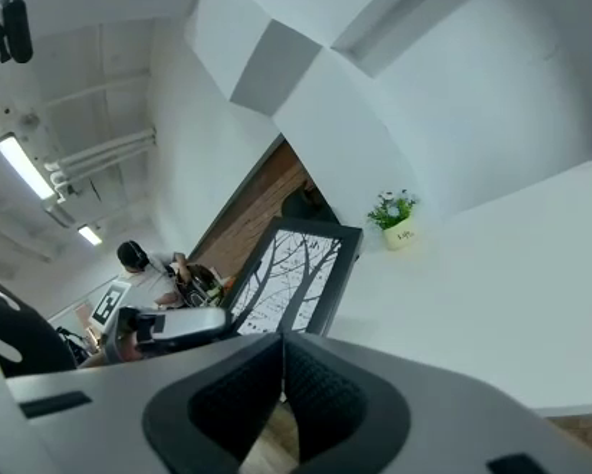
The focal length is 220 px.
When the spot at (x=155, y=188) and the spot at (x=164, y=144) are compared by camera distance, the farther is the spot at (x=155, y=188).
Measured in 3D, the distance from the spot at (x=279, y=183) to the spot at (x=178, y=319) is 4.4 feet.
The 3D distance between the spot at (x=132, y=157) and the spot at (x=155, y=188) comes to 2.3 feet.
